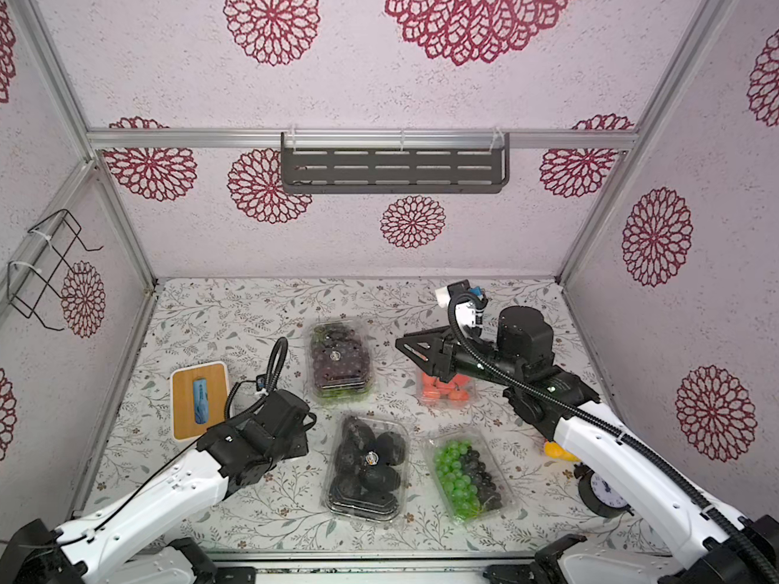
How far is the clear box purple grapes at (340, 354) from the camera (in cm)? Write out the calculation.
Physical size ≈ 12.8 cm
Edge pixels: (312, 354), (367, 354)
Size in the image = 367 - 312 = 55 px
Focal length ≈ 440 px
Depth = focal length * physical size / size in the image = 440 * 12.8 / 55 = 102.4 cm
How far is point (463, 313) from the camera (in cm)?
65.3
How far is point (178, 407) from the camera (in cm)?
91.7
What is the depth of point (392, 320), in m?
1.151
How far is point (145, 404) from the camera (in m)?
0.991
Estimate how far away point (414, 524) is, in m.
0.829
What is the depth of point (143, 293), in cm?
127.0
